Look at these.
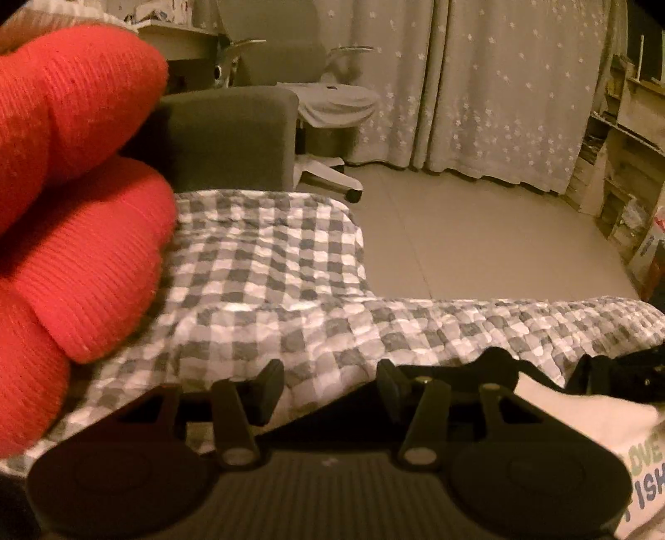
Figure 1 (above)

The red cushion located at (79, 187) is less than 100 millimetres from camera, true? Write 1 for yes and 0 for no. 0
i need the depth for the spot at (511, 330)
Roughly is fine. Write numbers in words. Two hundred thirteen millimetres.
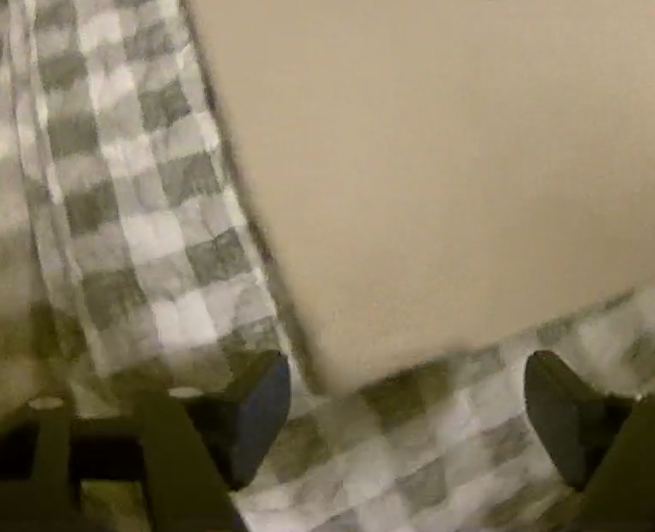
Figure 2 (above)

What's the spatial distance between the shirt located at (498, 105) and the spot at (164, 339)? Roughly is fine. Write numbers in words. One hundred sixty-one millimetres.
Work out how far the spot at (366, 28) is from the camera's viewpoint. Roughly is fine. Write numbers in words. Two hundred fifty-six millimetres.
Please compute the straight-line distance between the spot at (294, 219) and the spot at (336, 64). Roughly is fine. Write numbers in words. Seventy-two millimetres.
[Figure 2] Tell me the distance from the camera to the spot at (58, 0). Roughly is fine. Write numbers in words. Two hundred thirty-five millimetres.
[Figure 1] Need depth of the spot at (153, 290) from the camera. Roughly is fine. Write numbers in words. One hundred ninety-three millimetres.
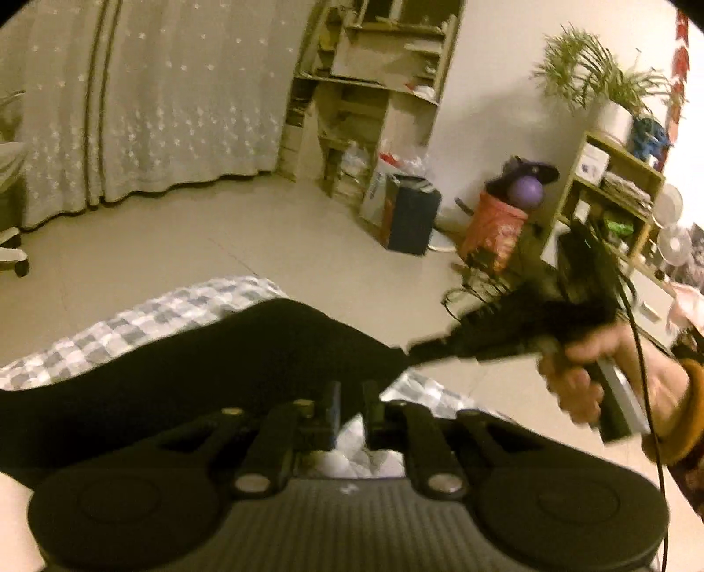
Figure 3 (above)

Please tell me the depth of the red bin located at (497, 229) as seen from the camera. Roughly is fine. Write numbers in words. One thousand two hundred ninety-seven millimetres.
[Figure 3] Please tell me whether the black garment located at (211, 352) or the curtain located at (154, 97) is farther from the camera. The curtain.
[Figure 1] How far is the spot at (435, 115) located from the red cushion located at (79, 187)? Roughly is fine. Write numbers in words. One thousand five hundred seventy-three millimetres.
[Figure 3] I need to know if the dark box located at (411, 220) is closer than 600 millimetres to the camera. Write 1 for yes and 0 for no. 0
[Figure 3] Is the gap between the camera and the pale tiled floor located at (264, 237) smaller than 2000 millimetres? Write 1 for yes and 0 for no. 1
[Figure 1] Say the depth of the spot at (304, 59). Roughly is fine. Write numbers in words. One thousand ten millimetres.
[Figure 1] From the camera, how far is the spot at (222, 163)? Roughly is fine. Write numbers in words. Three hundred eight millimetres.
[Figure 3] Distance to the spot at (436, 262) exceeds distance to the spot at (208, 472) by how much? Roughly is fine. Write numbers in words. One thousand three hundred twenty-two millimetres.
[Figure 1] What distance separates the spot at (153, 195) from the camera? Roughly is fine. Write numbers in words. Two hundred fifteen millimetres.
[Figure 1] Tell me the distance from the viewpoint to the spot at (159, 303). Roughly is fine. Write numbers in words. Two hundred twenty-one millimetres.
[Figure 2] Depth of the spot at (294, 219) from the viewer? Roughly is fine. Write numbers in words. Two hundred eleven millimetres.
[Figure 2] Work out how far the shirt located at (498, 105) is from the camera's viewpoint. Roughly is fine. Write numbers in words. Two hundred fifty-four millimetres.
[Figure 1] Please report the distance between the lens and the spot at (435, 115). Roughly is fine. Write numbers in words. One thousand three hundred four millimetres.
